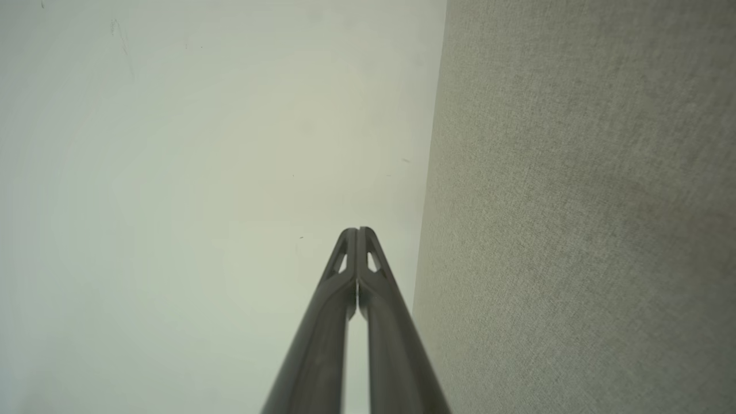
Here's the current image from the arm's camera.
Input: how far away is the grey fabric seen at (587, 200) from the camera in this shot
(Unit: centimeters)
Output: approx. 14.4 centimeters
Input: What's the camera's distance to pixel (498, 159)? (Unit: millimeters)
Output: approx. 220 millimeters
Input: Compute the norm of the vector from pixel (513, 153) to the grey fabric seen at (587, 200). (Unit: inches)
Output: approx. 2.8 inches
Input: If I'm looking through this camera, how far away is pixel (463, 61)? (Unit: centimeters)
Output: approx. 28.3 centimeters
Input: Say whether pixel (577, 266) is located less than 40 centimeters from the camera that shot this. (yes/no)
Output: yes
